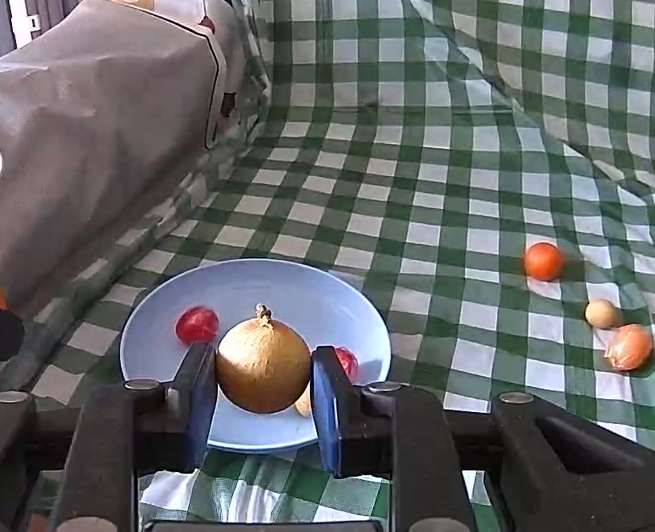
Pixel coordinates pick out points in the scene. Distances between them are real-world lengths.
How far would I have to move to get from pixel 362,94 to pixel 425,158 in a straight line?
~0.125 meters
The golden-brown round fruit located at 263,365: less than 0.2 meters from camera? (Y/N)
Y
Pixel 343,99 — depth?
About 0.753 meters from the camera.
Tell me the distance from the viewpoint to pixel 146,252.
Pixel 146,252 sits about 0.540 meters away.
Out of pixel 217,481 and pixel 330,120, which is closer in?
Pixel 217,481 is closer.
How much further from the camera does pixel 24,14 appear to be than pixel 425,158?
I'd say 0.123 meters.
